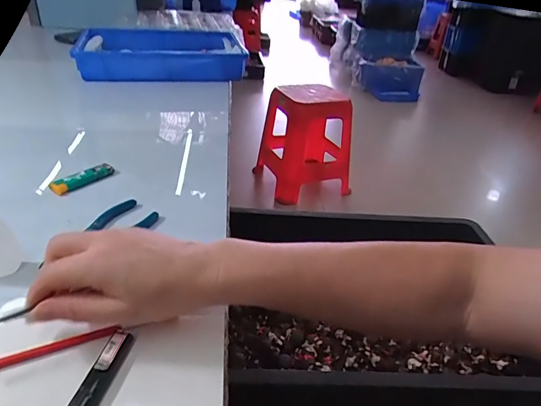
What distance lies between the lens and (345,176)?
2.226 meters

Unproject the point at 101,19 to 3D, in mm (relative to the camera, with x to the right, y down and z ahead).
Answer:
(-509, -554, 1250)

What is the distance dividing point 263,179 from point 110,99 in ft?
4.217

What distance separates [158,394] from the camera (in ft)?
0.943

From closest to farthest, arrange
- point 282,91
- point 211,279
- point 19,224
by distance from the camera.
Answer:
point 211,279 → point 19,224 → point 282,91

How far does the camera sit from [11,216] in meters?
0.435

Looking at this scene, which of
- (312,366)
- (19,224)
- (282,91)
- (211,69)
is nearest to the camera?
(19,224)

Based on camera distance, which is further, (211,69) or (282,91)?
(282,91)

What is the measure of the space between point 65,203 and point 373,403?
1.466ft

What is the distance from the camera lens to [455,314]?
12.40 inches

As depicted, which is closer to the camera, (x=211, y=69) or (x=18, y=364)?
(x=18, y=364)

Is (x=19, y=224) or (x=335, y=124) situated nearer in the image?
(x=19, y=224)

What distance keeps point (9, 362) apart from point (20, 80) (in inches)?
44.25

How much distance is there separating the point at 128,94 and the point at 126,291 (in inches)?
27.20

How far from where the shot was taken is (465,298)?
0.308 metres

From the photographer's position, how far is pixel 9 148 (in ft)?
1.872

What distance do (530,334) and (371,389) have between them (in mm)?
283

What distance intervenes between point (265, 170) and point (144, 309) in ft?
6.040

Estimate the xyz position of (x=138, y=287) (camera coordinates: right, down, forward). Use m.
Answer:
(-0.090, 0.057, 0.281)

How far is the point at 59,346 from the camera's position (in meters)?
0.306

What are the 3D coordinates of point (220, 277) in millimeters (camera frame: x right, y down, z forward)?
(-35, 53, 291)

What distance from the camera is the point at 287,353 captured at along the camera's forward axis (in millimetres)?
632

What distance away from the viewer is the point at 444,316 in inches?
12.47
